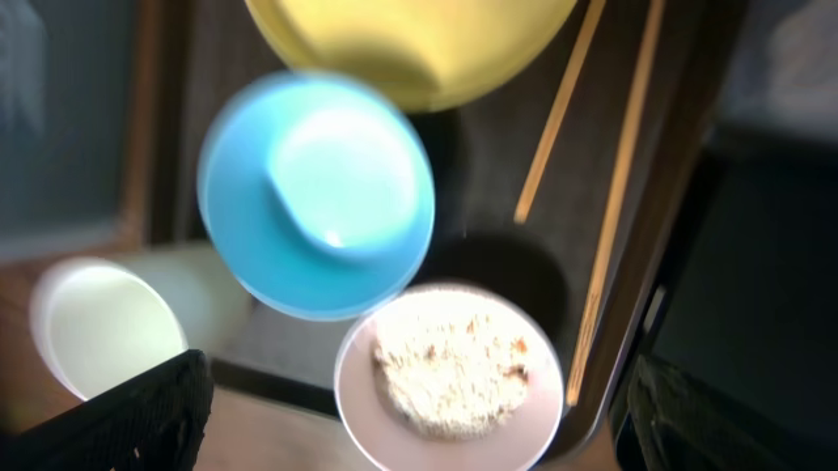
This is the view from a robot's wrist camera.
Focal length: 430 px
The approach-axis offset between the TCP and the yellow plate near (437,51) is 179mm.
The left/right displacement of the yellow plate relative to the tool tip is 11mm right.
Seen from the wrist camera, the yellow plate sits off the gripper axis vertically, at 65mm up.
